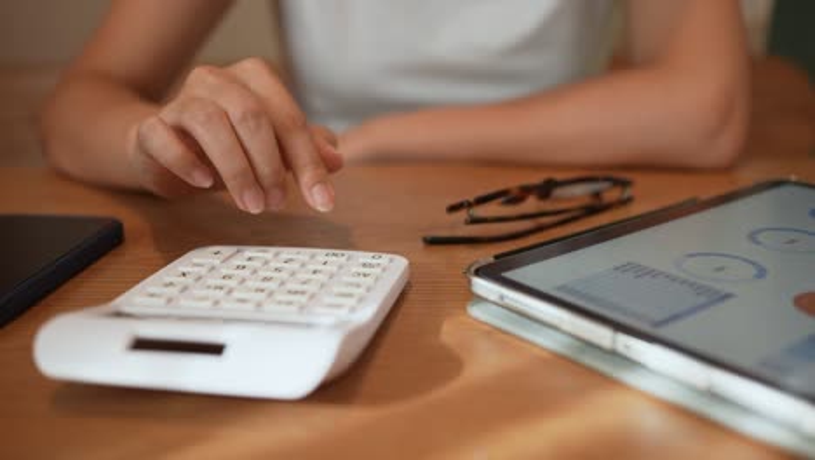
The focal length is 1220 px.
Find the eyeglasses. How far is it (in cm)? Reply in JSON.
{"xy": [542, 208], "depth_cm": 63.1}
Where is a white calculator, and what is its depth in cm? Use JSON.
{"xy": [230, 323], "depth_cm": 44.9}
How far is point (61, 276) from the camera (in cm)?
53.3
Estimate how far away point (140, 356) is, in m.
0.44
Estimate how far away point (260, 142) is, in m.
0.54
